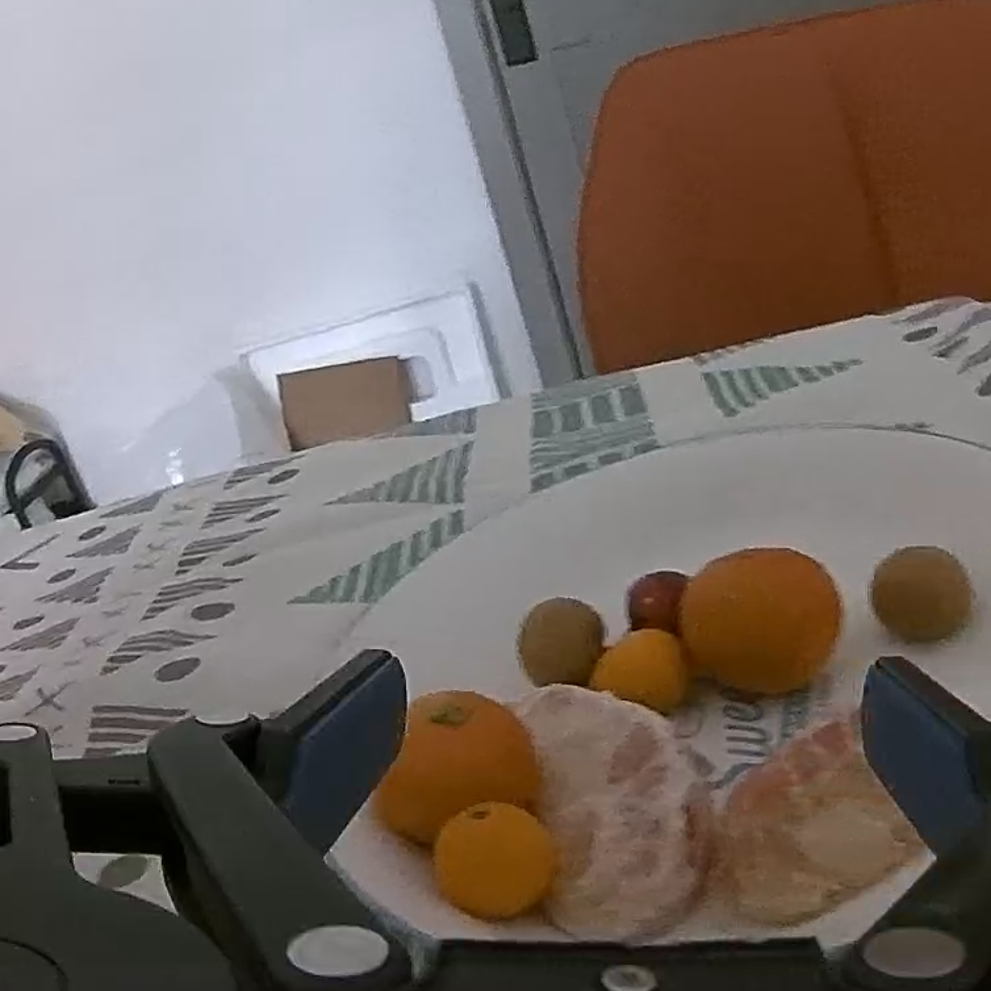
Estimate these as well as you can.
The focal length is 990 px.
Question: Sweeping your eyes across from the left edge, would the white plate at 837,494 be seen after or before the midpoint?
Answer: after

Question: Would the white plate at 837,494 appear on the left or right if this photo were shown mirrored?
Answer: left

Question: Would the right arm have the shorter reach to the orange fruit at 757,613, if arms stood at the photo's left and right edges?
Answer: yes

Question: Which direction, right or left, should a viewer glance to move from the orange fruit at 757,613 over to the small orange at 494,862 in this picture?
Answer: left

